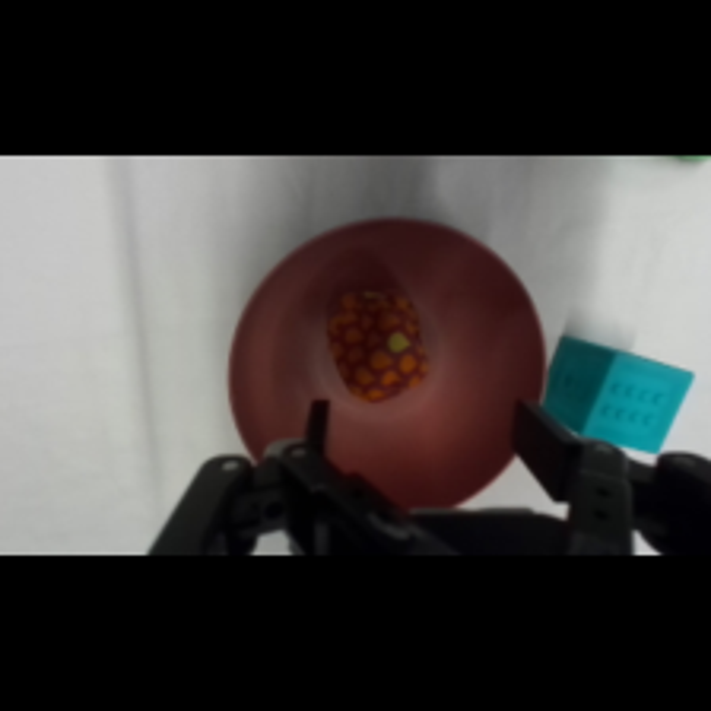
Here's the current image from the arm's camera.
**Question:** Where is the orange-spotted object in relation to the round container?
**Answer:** The orange-spotted object is inside the round container.

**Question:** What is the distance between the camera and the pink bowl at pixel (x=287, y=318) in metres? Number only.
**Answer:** 0.238

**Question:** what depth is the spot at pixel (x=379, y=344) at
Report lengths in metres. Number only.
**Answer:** 0.241

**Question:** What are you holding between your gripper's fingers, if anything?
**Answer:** Nothing is being held

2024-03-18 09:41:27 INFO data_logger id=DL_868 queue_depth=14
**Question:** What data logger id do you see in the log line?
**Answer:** DL_868

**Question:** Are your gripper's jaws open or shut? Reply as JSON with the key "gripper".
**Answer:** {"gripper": "open"}

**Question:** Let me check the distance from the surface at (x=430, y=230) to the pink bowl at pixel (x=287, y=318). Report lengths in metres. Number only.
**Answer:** 0.100

